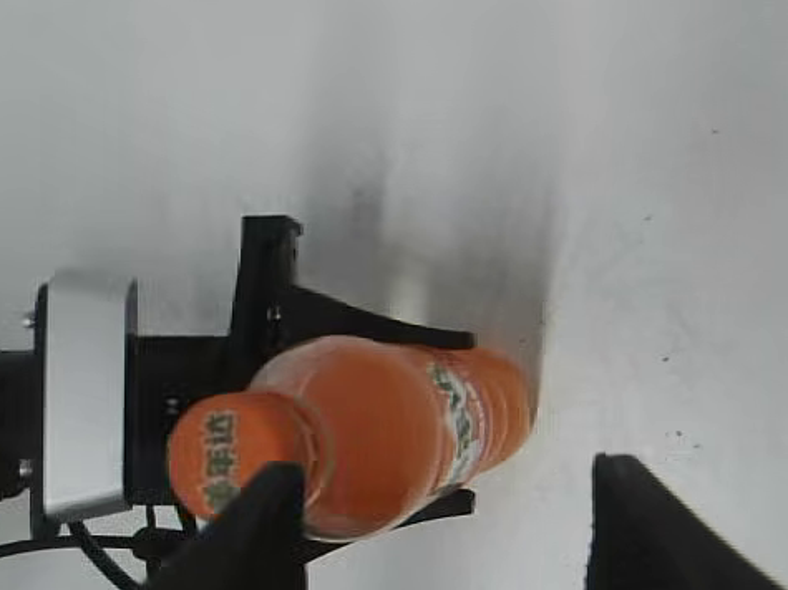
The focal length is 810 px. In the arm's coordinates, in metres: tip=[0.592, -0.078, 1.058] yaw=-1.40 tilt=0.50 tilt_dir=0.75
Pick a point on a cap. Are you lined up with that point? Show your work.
Cap: pixel (229, 454)
Spot straight below the gripper: (605, 393)
Error right in the picture ≈ -0.061 m
Error up in the picture ≈ 0.002 m
Picture right, in the arm's axes = (cos(yaw), sin(yaw)) = (cos(-1.40), sin(-1.40)) = (0.170, -0.985)
Picture up, in the arm's axes = (-sin(yaw), cos(yaw)) = (0.985, 0.170)
Move = error right × picture right + error up × picture up = -0.061 × (0.170, -0.985) + 0.002 × (0.985, 0.170) = (-0.008, 0.060) m
New position = tip + move = (0.592, -0.078) + (-0.008, 0.060) = (0.584, -0.018) m
Length of the move = √((-0.008)² + 0.060²) = 0.061 m
Lined up (within 0.02 m)? 0.061 ≥ 0.02, so no
